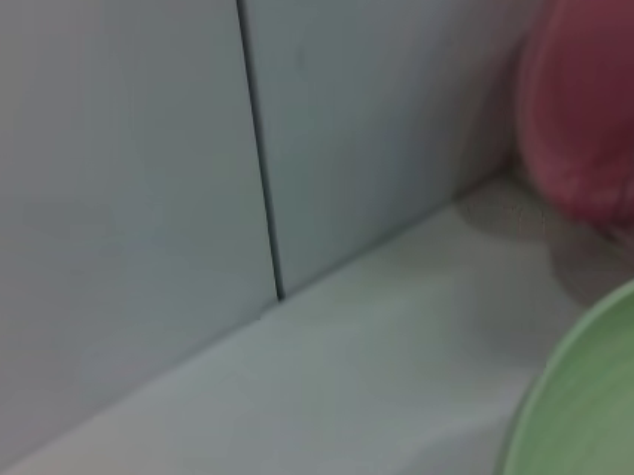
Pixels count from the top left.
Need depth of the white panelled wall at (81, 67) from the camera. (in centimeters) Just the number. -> 34.5
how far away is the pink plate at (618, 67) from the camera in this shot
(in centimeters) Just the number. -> 49.0
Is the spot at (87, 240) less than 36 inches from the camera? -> yes
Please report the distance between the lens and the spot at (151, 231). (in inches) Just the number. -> 16.3
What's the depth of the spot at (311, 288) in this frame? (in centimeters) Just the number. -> 50.7
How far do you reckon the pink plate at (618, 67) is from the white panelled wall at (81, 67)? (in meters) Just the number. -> 0.289
